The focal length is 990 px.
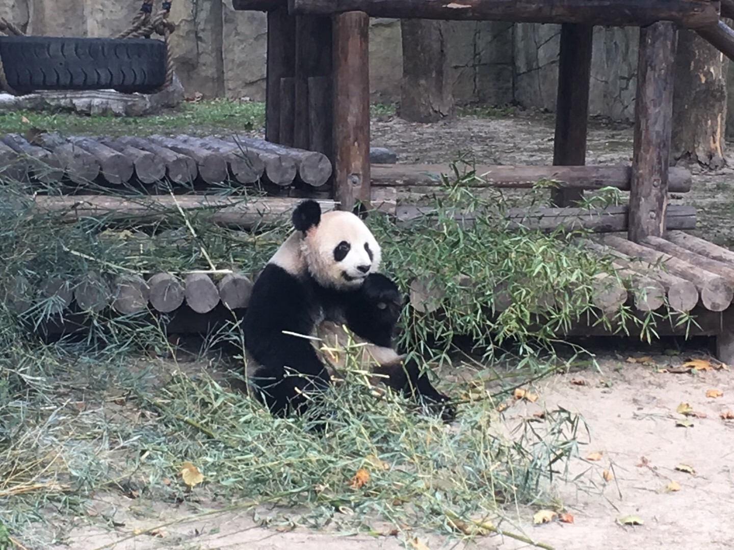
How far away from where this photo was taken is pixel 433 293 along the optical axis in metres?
3.95

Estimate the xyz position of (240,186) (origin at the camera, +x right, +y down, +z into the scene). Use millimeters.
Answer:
(-605, -423, 4715)

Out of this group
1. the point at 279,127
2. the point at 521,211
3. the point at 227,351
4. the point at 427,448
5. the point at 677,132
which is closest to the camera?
the point at 427,448

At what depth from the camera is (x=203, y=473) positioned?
2938 millimetres

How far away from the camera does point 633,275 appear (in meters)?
4.14

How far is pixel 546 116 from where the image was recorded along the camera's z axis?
1275 centimetres

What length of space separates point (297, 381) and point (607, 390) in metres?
1.33

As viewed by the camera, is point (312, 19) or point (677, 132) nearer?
point (312, 19)

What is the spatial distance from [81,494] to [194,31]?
13.7 m

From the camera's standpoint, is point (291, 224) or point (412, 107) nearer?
point (291, 224)

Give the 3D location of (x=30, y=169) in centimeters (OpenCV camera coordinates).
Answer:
(-153, -48, 449)

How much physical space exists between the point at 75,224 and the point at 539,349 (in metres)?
2.02

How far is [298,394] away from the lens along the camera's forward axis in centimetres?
339

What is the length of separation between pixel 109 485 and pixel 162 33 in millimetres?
10627

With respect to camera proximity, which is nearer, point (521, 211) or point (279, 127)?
point (521, 211)

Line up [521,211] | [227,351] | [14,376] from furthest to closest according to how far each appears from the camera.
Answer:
[521,211], [227,351], [14,376]

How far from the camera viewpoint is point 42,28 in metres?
16.4

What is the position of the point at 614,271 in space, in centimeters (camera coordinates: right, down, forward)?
(104, -2, 413)

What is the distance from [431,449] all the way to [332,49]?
107 inches

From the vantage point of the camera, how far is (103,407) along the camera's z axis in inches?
134

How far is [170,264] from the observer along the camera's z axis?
4.11 m

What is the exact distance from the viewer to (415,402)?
3.44 metres

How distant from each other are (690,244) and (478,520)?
8.49 ft
